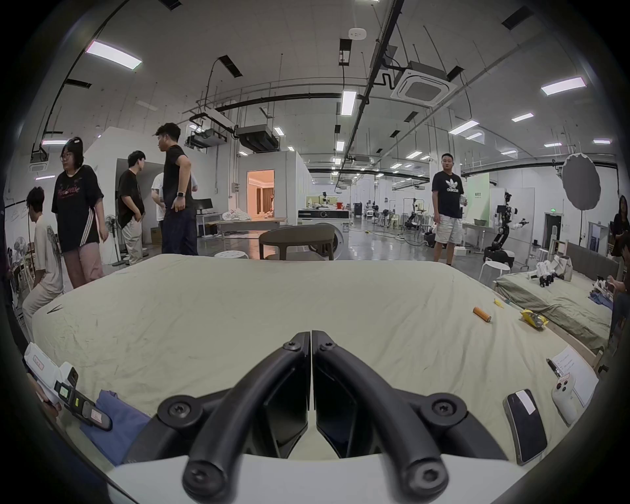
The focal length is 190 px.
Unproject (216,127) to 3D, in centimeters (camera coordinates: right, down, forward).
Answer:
(-352.0, -444.0, 503.6)

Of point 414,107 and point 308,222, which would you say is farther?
point 414,107

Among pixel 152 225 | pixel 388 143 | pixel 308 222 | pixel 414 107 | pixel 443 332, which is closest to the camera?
pixel 443 332

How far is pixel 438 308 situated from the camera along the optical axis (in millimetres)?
500

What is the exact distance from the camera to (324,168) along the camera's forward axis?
7.573m

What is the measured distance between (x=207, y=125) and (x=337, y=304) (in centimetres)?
708.4

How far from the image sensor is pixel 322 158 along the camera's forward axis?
7.692 m

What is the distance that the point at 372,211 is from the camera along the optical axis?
7248 mm

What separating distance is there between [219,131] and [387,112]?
6564mm

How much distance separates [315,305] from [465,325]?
0.465 m

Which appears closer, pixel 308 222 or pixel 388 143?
pixel 308 222

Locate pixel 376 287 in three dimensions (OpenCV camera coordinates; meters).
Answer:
(0.237, 0.135, 0.685)

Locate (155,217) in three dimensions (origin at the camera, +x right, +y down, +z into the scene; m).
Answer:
(-5.051, -1.099, 4.391)

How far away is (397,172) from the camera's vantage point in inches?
284.41

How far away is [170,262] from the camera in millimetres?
930

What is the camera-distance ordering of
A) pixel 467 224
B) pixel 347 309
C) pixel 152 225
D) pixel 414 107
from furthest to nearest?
pixel 414 107, pixel 152 225, pixel 467 224, pixel 347 309

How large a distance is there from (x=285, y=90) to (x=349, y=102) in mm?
2716

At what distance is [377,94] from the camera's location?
4771 millimetres

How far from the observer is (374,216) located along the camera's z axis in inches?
279.41

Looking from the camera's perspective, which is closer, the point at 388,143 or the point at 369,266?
the point at 369,266

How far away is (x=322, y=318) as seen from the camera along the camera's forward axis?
494mm

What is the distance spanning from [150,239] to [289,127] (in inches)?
289.38

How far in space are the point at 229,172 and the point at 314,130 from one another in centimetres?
429.0
